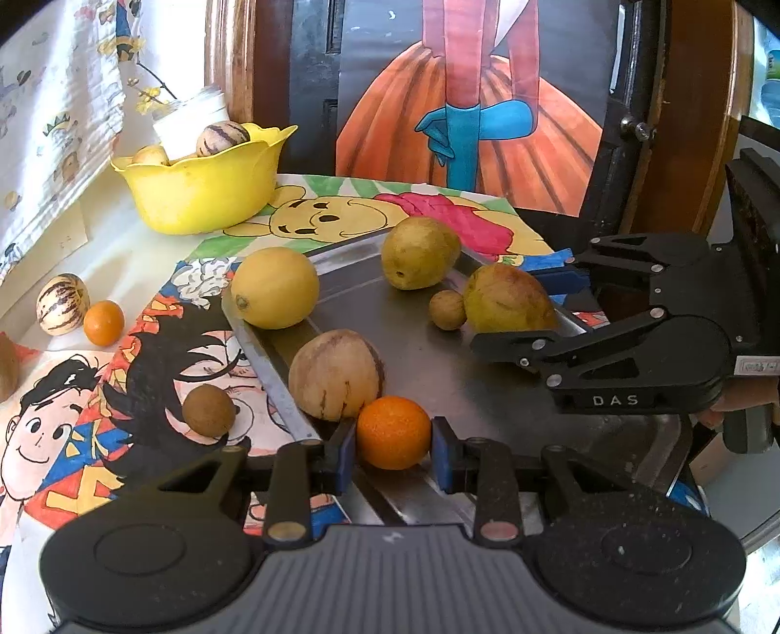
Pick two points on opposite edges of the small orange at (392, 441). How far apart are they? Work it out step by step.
Actual size ≈ 3.1 cm
Edge pixels: (390, 469), (396, 396)
Apparent size = √((396 - 390)² + (469 - 396)²) = 73 px
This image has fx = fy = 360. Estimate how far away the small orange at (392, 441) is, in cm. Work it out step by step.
Depth = focal length · actual size / apparent size = 360 · 3.1 / 73 = 15.3 cm
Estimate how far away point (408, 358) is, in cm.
22.3
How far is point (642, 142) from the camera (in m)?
0.629
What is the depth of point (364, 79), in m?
0.563
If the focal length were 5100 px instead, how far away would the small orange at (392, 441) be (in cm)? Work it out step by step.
Depth = focal length · actual size / apparent size = 5100 · 3.1 / 73 = 216.6 cm
